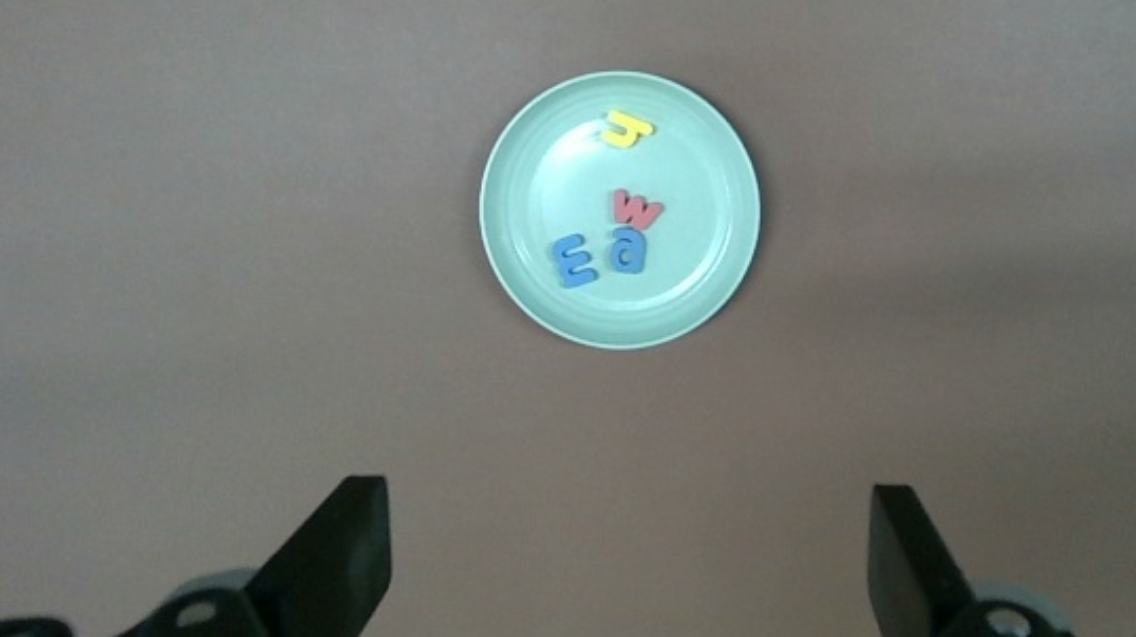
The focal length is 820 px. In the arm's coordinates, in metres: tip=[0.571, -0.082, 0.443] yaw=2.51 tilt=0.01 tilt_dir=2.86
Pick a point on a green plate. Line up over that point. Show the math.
Green plate: at (664, 207)
Where the gripper would land: (666, 248)
Error right in the picture ~ -0.001 m
Error up in the picture ~ 0.030 m
Picture right, in the arm's axes = (cos(yaw), sin(yaw)) = (cos(2.51), sin(2.51)) = (-0.807, 0.590)
Picture up, in the arm's axes = (-sin(yaw), cos(yaw)) = (-0.590, -0.807)
Move = error right * picture right + error up * picture up = -0.001 * (-0.807, 0.590) + 0.030 * (-0.590, -0.807) = (-0.017, -0.025) m
Target = tip + move = (0.571, -0.082) + (-0.017, -0.025) = (0.554, -0.107) m
Distance to move = sqrt((-0.017)**2 + (-0.025)**2) = 0.030 m
Already lined up (within 0.02 m)? 0.030 >= 0.02, so no
